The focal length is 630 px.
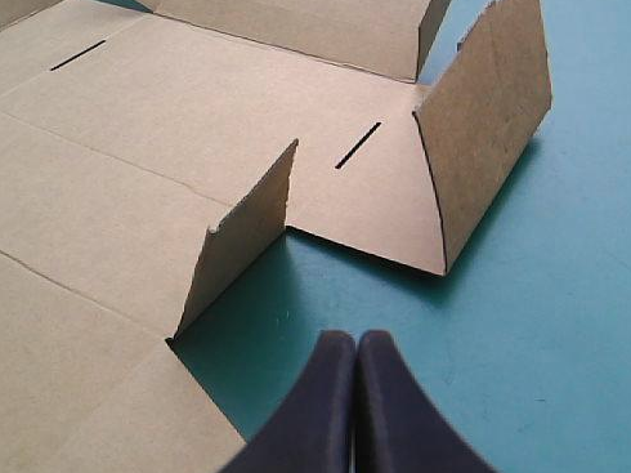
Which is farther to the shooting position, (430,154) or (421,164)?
(421,164)

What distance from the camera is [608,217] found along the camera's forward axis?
37.6 cm

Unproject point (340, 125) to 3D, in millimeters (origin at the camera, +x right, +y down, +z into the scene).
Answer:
(18, -80, 454)

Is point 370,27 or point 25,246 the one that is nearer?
point 25,246

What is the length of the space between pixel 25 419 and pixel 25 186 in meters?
0.175

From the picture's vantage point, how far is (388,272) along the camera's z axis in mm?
353

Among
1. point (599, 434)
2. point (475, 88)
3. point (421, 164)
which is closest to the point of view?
point (599, 434)

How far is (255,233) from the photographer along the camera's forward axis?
33.1cm

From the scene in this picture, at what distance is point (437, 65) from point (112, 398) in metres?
0.356

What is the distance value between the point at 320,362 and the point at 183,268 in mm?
269

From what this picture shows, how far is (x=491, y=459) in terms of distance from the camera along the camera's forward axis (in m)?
0.275

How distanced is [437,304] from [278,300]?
0.276 ft

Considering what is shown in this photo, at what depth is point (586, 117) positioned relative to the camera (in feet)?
1.475

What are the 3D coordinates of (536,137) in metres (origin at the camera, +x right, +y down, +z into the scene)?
(0.154, -0.069, 0.435)

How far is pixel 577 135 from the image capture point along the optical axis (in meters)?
0.435

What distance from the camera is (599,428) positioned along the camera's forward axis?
0.924 ft

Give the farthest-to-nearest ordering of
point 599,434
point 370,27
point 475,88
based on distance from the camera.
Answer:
1. point 370,27
2. point 475,88
3. point 599,434

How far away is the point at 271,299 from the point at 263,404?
62mm

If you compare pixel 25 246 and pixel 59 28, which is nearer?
pixel 25 246

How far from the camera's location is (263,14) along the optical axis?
55.2cm

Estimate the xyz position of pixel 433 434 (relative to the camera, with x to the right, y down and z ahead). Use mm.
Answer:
(15, 26, 84)

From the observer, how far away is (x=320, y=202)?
15.62 inches

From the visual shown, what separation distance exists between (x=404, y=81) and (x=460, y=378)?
26.8cm
